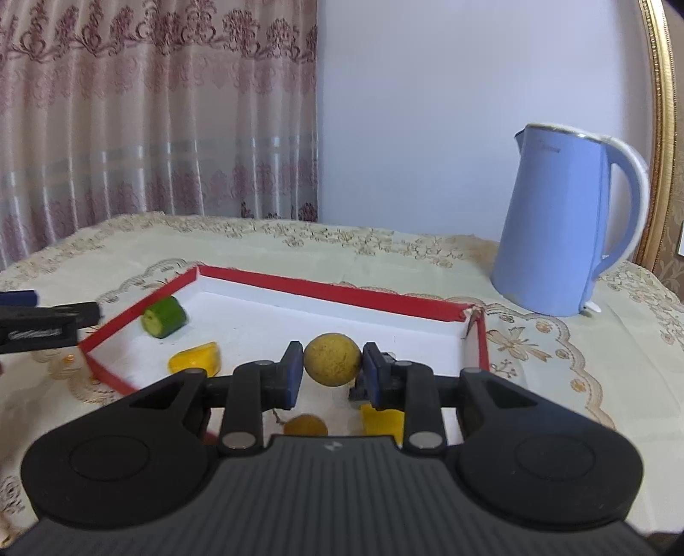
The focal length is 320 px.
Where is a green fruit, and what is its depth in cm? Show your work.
Position in the image: (331, 356)
Opposite edges: (332, 332), (332, 386)
Apparent size = 386 - 332 = 54 px
Real size ≈ 2.3 cm
Depth = focal length × real size / apparent size = 320 × 2.3 / 54 = 13.6 cm
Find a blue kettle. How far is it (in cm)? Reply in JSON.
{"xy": [549, 261], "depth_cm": 31.5}
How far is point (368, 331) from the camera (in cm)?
29.8
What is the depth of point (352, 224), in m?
1.31
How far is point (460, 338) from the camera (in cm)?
28.2
